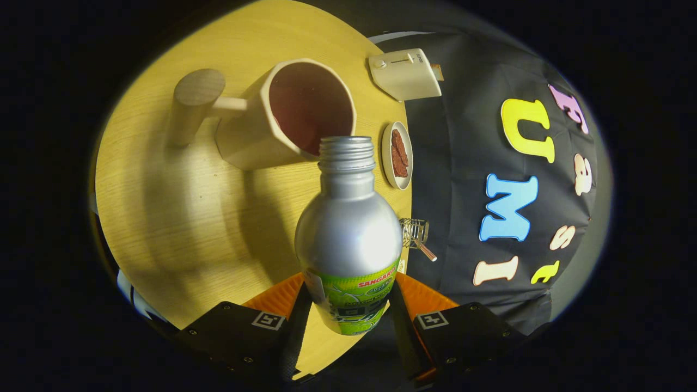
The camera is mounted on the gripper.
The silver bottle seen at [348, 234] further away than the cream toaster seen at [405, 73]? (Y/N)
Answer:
N
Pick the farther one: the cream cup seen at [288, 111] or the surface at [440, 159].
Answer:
the surface at [440, 159]
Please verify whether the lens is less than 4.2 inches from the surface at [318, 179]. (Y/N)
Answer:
N
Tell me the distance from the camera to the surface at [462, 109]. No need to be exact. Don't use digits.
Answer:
twenty-one inches
